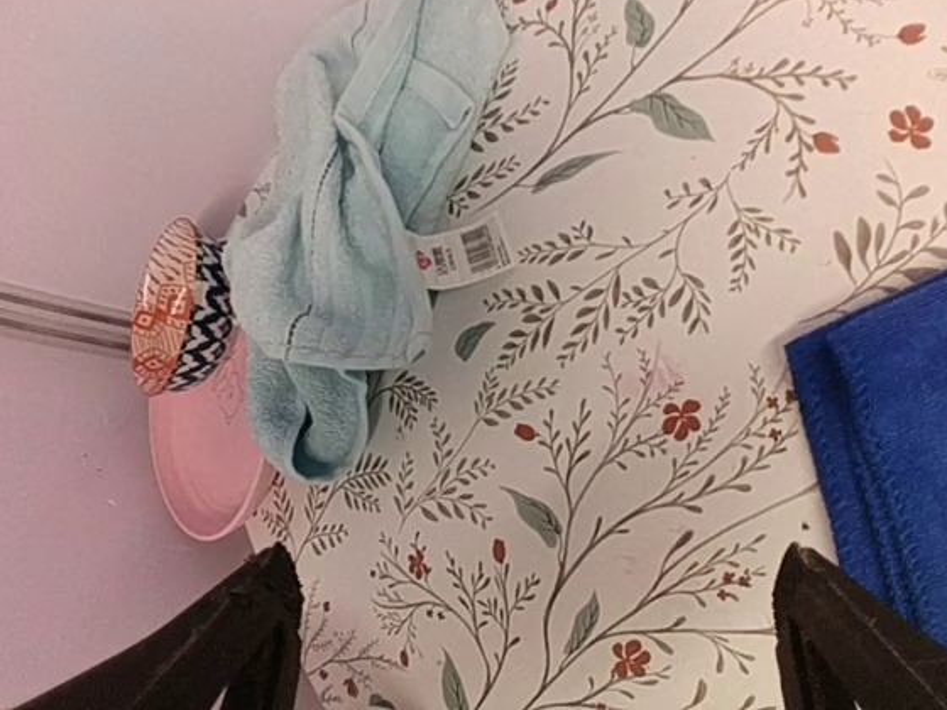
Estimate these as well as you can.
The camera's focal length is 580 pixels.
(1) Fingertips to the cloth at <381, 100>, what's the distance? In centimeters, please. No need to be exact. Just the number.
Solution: 26
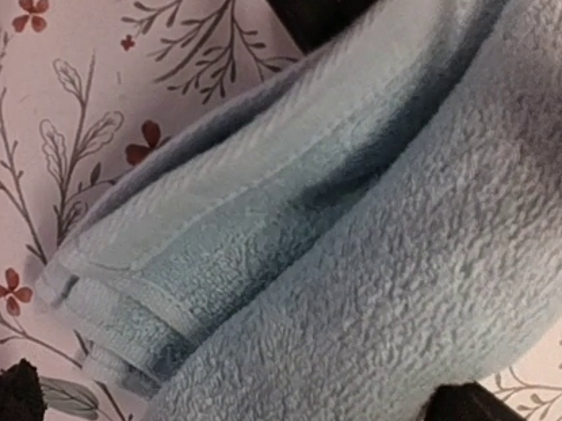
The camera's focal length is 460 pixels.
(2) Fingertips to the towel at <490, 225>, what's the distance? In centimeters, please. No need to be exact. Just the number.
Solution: 6
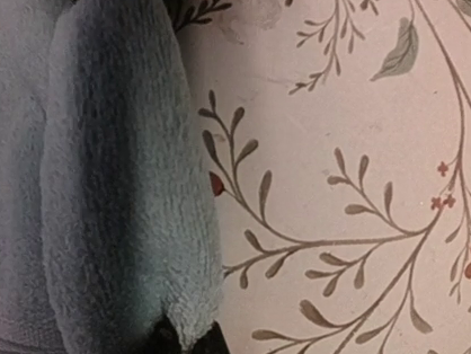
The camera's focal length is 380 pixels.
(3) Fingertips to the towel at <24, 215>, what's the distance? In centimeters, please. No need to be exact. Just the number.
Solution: 6
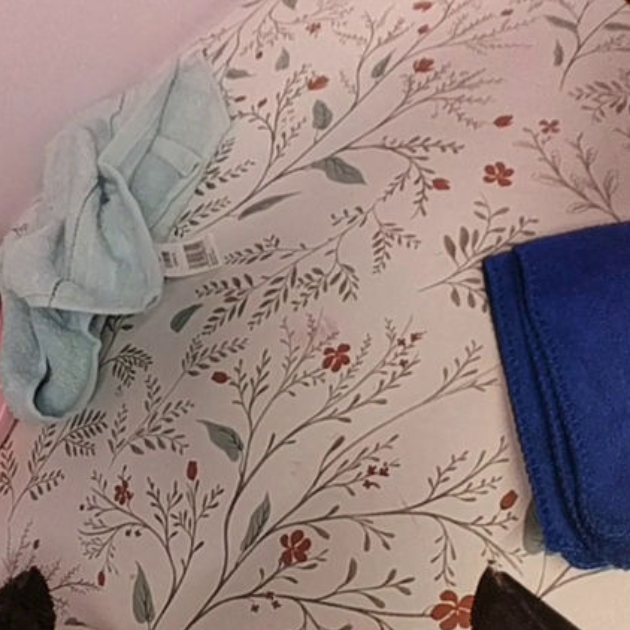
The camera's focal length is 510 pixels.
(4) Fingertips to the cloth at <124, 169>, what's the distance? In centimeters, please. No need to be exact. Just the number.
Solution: 31
